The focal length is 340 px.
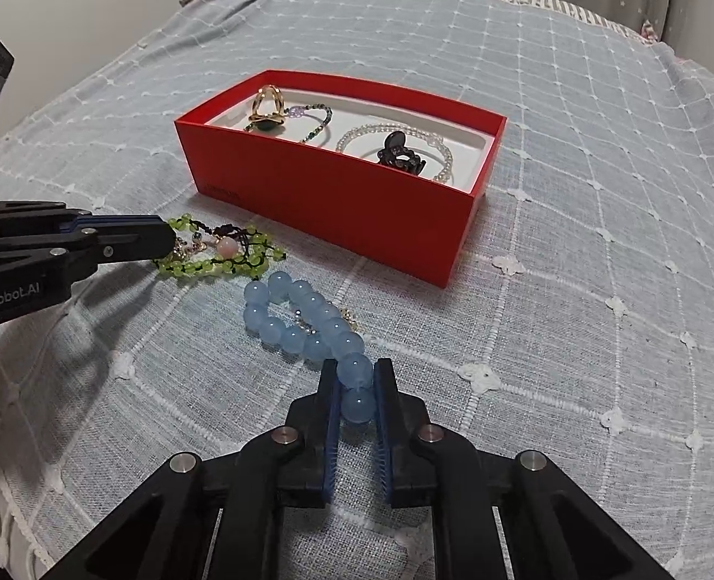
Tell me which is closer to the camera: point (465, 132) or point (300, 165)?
point (300, 165)

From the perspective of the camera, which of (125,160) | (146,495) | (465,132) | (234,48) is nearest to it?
(146,495)

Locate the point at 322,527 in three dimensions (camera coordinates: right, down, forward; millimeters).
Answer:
(-12, 82, 94)

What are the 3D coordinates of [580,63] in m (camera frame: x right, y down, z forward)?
(0.434, -0.437, 0.427)

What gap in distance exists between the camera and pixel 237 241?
0.169 metres

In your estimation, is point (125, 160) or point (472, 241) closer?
point (472, 241)

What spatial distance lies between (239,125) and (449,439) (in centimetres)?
21.3

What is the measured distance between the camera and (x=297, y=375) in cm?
13.2

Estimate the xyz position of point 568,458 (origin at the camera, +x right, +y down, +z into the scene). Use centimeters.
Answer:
(8.7, 7.0, 10.5)

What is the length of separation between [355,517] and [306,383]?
57 mm

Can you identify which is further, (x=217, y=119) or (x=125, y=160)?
(x=125, y=160)

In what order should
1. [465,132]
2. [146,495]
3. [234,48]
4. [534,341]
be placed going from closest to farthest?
[146,495], [534,341], [465,132], [234,48]

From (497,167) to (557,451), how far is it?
0.664ft

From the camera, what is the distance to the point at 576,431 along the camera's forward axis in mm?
112

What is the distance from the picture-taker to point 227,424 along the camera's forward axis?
11.8 centimetres

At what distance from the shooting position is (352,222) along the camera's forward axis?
6.22 inches

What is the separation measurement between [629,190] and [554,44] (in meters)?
0.481

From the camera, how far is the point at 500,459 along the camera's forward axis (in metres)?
0.069

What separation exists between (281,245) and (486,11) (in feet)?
2.513

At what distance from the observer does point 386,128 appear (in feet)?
0.597

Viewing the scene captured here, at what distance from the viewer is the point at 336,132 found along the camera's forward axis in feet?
0.593

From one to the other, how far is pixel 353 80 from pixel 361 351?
0.175m

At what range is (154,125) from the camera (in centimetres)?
27.8
